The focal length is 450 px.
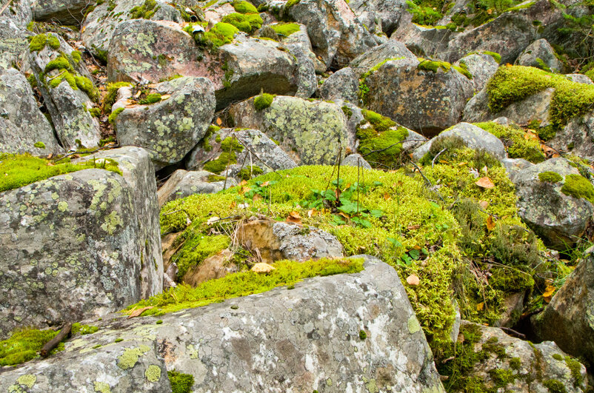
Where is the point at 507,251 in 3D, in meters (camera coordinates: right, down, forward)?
(2.29, 0.59, 5.28)

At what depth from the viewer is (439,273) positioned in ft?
13.5

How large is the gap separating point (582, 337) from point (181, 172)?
5.16 metres

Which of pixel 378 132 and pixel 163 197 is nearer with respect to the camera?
pixel 163 197

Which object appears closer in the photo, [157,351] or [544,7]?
[157,351]

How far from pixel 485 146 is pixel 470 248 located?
7.86ft

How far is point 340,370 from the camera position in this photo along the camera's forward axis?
2731 millimetres

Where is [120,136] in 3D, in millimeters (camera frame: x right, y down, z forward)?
(-2734, -927, 6705)

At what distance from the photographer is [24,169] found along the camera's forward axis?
11.2 ft

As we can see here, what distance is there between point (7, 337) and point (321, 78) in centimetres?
879

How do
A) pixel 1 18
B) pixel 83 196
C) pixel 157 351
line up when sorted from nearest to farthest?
pixel 157 351, pixel 83 196, pixel 1 18

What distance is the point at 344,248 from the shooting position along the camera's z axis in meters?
4.12

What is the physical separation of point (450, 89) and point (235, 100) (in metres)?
4.31

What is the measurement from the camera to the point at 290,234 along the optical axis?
13.5 ft

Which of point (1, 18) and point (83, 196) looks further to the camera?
point (1, 18)

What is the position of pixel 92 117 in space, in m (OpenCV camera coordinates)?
(-3.18, -1.23, 6.70)

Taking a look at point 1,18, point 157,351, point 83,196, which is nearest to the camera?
point 157,351

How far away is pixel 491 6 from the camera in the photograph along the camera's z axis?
12158 mm

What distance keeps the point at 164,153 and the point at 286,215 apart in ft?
10.7

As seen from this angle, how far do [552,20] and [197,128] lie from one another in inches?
369

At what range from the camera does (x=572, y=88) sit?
329 inches

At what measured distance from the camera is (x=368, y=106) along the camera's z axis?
969 cm

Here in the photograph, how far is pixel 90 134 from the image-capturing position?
6502 mm
